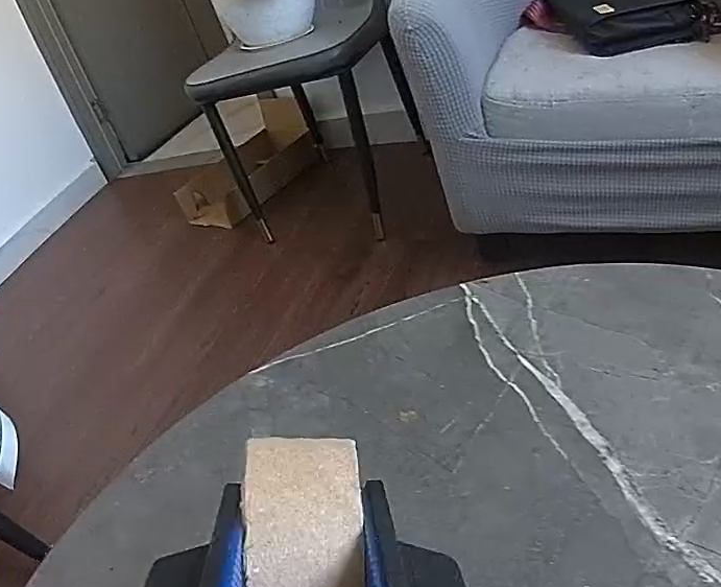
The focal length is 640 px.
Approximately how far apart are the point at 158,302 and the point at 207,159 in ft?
2.778

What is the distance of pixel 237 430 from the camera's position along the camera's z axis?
30.0cm

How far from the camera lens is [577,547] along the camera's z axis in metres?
0.205

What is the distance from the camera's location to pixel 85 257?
1840 mm

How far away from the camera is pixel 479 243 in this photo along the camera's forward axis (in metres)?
1.282

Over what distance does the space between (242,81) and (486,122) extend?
55.2cm

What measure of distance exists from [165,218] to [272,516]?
6.123 ft

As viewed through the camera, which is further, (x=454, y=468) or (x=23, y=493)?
(x=23, y=493)

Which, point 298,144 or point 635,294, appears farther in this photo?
point 298,144

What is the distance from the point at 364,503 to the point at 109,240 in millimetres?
1937

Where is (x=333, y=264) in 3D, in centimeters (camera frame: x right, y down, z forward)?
(-5.8, -6.2, 137.7)

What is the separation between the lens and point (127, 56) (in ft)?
7.583

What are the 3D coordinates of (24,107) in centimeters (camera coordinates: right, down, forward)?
(-117.2, -68.2, 198.3)

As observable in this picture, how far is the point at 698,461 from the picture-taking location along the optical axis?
0.216 meters

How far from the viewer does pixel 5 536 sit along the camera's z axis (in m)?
0.754

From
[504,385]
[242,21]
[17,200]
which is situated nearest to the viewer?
[504,385]

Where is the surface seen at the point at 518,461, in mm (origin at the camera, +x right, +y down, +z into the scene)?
(63, 65, 244)

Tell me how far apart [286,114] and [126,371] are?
890mm

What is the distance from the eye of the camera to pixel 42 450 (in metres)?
1.160

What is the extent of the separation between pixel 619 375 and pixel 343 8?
134.7 centimetres

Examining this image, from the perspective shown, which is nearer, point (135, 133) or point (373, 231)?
point (373, 231)

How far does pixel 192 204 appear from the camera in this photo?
176.3cm

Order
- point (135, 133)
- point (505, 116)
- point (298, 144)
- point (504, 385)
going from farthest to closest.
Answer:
point (135, 133) → point (298, 144) → point (505, 116) → point (504, 385)
